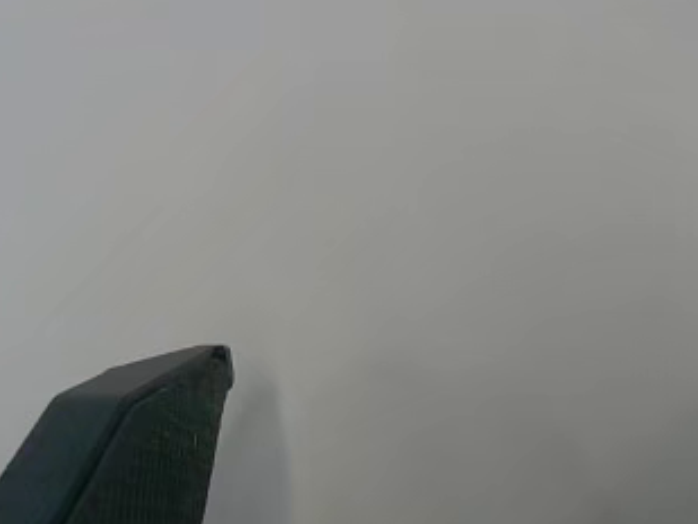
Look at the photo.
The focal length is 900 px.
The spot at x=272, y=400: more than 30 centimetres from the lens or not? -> No.
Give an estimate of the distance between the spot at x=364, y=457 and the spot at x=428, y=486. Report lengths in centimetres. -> 0.9 centimetres.
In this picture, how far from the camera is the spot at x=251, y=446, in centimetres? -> 11.2 centimetres.
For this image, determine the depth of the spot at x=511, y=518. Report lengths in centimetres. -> 10.2 centimetres.
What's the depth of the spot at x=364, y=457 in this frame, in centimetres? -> 11.0 centimetres.
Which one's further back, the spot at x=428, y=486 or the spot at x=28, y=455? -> The spot at x=428, y=486.
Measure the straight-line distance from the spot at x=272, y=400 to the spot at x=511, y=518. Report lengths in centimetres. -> 3.4 centimetres.
